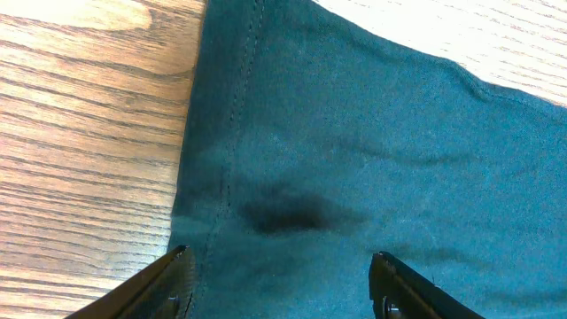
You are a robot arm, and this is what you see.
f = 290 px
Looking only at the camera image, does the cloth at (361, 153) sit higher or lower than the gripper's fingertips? higher
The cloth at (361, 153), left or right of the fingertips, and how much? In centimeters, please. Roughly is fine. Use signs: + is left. -4
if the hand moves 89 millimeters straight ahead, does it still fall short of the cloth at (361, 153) no
